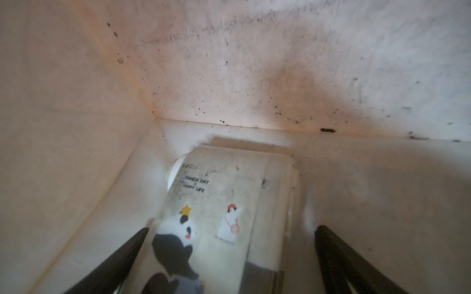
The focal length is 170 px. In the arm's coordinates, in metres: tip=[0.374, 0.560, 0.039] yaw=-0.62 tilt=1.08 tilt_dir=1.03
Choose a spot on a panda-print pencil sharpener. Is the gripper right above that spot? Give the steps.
Panda-print pencil sharpener: at (219, 203)
Going straight down, the gripper lands at: (233, 238)
Gap right in the picture: about -0.004 m
Gap up in the picture: about 0.013 m
Picture right, in the arm's axes = (cos(yaw), sin(yaw)) = (cos(-0.62), sin(-0.62)) = (0.814, -0.581)
Picture up, in the arm's axes = (-sin(yaw), cos(yaw)) = (0.581, 0.814)
Move = gap right * picture right + gap up * picture up = -0.004 * (0.814, -0.581) + 0.013 * (0.581, 0.814) = (0.004, 0.013) m
Target = tip + move = (0.374, 0.560) + (0.004, 0.013) = (0.378, 0.573) m
Length of the move = sqrt(0.004^2 + 0.013^2) = 0.014 m
Lined up (within 0.02 m)? 0.014 < 0.02, so yes
